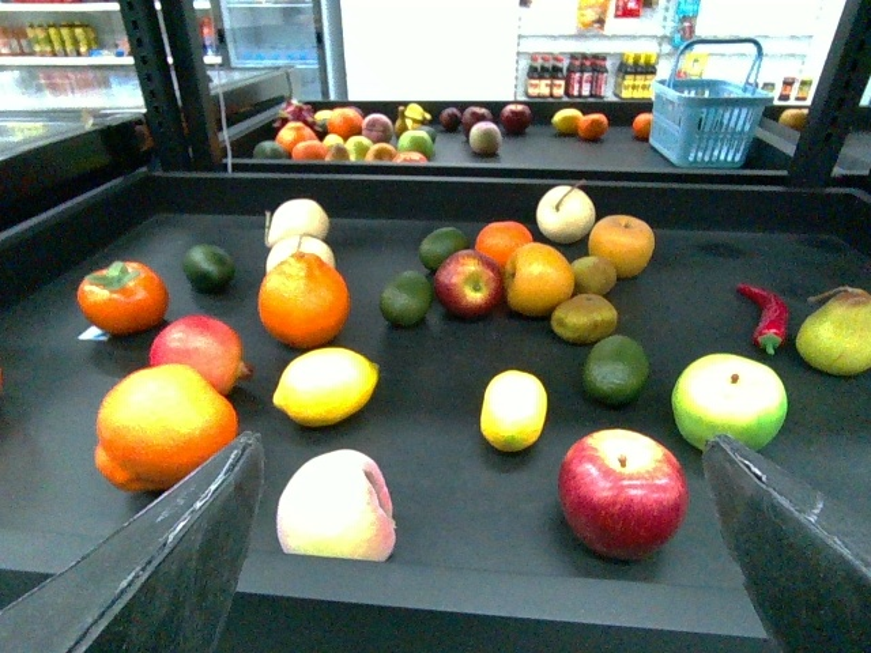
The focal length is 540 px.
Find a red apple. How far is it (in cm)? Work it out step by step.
Position in the image: (622, 491)
Edge pixels: (623, 429), (623, 559)
Size in pixels = 559 − 429 = 130 px
Actual size ≈ 8.8 cm
Distance = focal length × actual size ÷ size in pixels = 540 × 8.8 ÷ 130 = 36.6 cm
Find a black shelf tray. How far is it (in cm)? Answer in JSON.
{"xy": [449, 517], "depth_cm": 40.8}
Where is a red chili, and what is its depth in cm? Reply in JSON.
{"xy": [769, 313], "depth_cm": 63.3}
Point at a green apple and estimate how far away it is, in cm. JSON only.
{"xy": [728, 400], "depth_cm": 43.0}
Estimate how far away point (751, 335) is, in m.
0.626
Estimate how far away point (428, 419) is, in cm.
50.8
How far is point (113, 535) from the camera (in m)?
0.071
